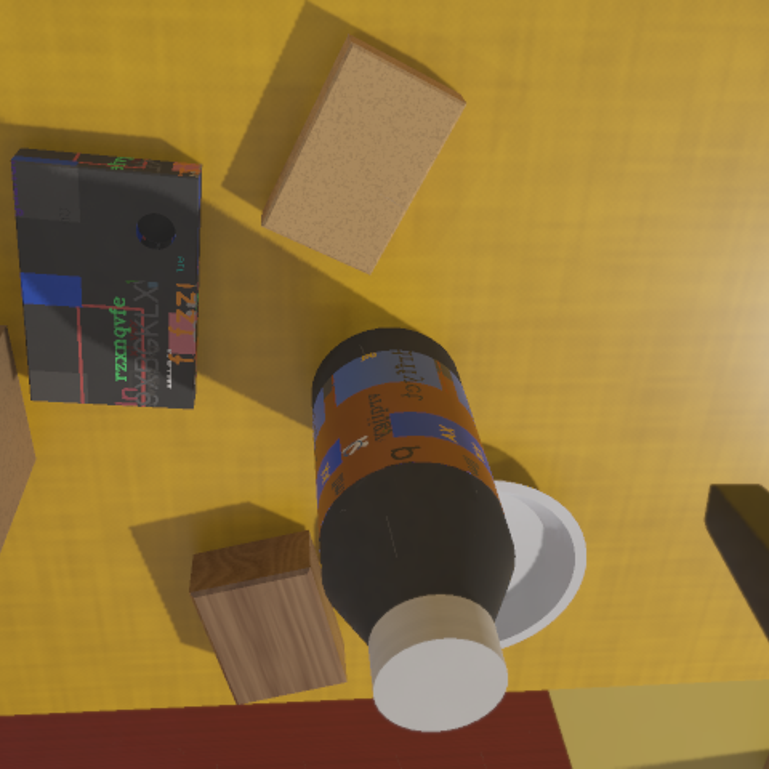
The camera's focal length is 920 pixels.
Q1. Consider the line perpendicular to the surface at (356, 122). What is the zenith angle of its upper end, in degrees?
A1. Approx. 0 degrees

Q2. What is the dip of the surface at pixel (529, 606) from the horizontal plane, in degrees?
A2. Approx. 52 degrees

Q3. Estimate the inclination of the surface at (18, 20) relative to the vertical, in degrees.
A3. Approx. 90 degrees

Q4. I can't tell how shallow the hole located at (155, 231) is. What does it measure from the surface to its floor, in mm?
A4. Approx. 5 millimeters

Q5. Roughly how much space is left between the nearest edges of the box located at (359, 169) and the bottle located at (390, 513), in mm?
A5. Approx. 24 millimeters

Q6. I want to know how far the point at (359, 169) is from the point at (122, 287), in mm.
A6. Approx. 77 millimeters

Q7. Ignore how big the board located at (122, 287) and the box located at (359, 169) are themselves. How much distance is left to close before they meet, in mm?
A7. Approx. 17 millimeters

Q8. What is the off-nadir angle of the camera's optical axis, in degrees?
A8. Approx. 32 degrees

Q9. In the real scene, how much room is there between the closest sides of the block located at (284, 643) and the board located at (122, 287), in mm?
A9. Approx. 65 millimeters

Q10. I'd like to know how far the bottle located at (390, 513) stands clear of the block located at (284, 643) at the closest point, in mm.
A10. Approx. 37 millimeters

